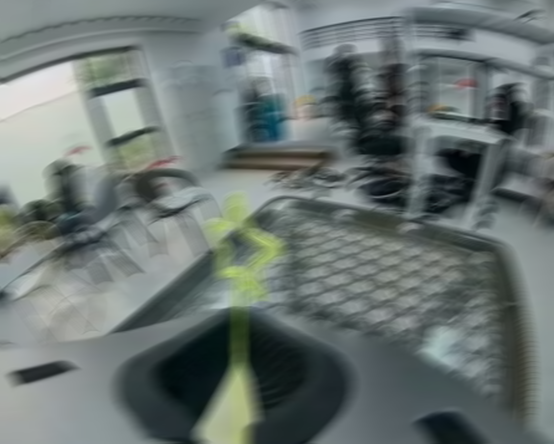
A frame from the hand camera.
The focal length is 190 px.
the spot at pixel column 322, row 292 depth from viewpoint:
1 ft
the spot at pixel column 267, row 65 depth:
14 ft
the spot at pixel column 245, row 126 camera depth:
13 ft
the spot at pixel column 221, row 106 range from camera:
10 ft
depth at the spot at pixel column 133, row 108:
7 ft
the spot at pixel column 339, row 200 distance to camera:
6 ft
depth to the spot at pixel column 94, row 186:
5 ft
